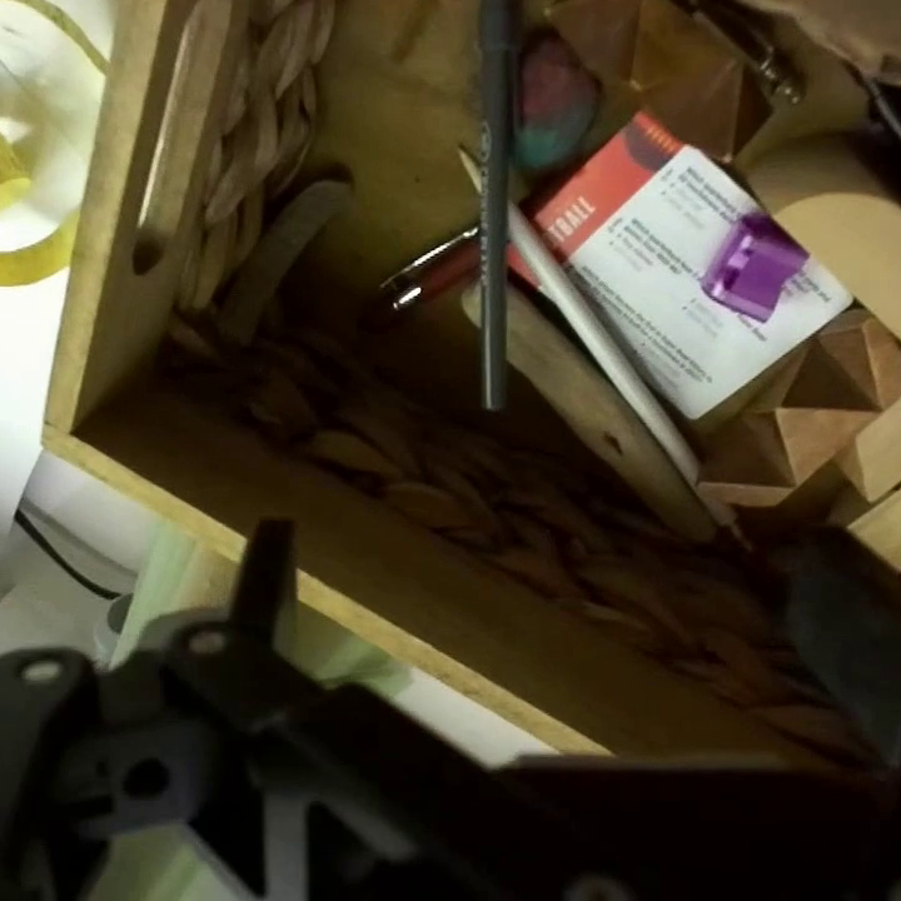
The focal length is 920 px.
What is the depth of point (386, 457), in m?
0.30
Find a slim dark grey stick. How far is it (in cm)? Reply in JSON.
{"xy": [494, 39], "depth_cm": 26.0}
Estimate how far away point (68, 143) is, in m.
0.35
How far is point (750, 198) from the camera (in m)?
0.27
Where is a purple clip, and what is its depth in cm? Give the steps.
Pixel: (762, 258)
Edges: (722, 246), (783, 285)
Apparent size = sqrt((783 - 722)^2 + (285 - 246)^2) = 72 px
Physical size ≈ 2.1 cm
Distance from the camera = focal length * physical size / apparent size = 920 * 2.1 / 72 = 26.8 cm
